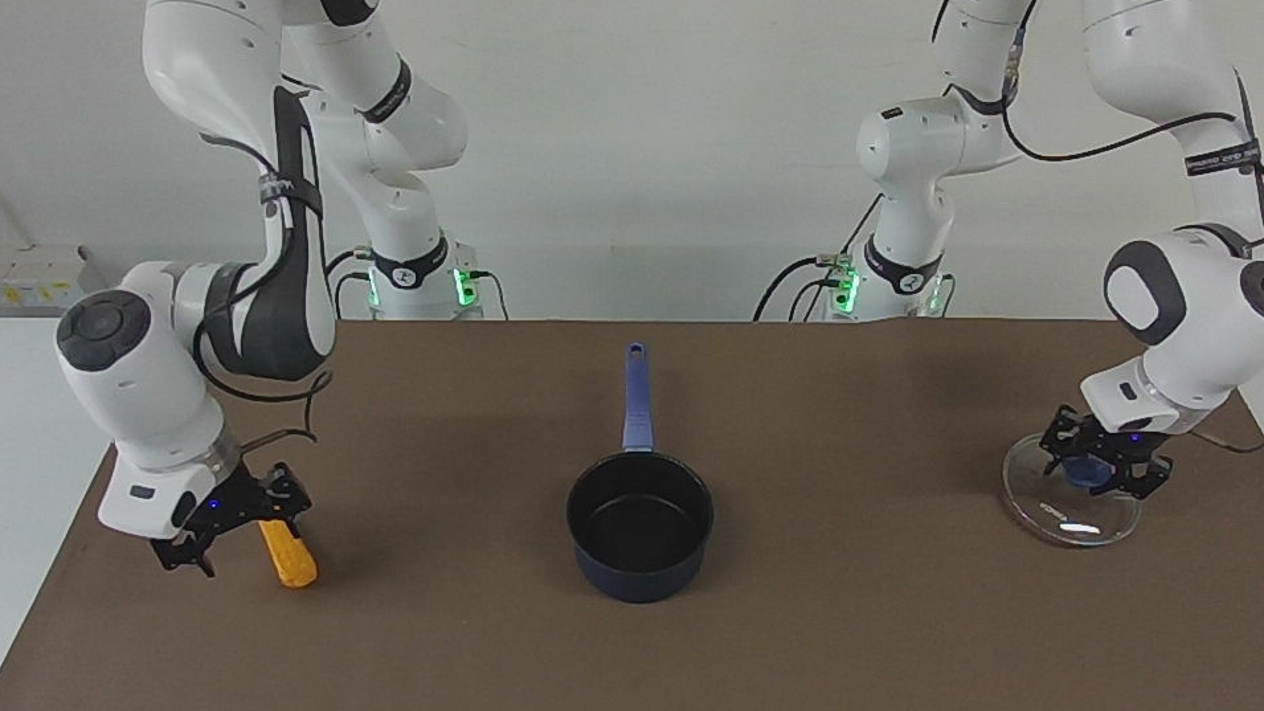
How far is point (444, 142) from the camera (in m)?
1.118
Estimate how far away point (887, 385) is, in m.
1.173
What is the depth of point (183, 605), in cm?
95.3
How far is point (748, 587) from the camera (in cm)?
97.8
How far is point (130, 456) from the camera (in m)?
0.669
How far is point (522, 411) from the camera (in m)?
1.136
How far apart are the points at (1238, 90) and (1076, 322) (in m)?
0.482
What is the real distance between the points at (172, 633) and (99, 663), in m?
0.077
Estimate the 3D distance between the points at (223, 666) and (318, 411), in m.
0.376
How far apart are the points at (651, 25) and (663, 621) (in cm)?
114.7
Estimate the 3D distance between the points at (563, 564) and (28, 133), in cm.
155.7
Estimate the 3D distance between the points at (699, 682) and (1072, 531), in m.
0.517
